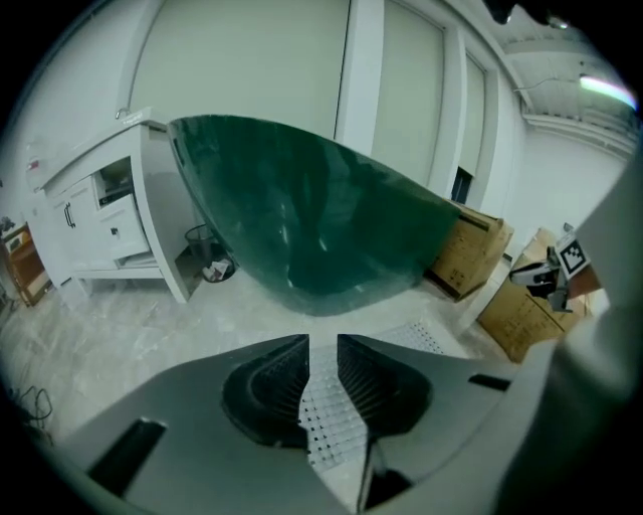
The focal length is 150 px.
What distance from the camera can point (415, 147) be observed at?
1010 millimetres

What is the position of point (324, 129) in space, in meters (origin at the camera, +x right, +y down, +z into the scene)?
(0.005, -0.873, 0.849)

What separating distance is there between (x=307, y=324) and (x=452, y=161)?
1.66 m

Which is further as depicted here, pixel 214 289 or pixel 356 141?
pixel 356 141

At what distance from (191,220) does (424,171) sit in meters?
1.91

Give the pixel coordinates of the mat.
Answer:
(329, 427)

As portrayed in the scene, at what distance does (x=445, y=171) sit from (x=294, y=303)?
1.59 meters

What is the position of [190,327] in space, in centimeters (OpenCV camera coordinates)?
(-56.5, 29.6, 49.0)

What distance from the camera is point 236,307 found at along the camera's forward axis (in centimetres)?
63.1

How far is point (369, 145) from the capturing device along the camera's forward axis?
2.759 ft

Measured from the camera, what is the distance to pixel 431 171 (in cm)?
114.3

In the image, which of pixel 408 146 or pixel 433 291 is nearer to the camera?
pixel 433 291

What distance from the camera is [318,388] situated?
385 mm

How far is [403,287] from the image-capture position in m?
0.78

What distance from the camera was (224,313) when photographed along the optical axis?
590 mm

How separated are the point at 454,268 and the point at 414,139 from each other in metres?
1.08

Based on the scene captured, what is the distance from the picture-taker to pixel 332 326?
606mm

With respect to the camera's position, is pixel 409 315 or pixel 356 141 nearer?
pixel 409 315
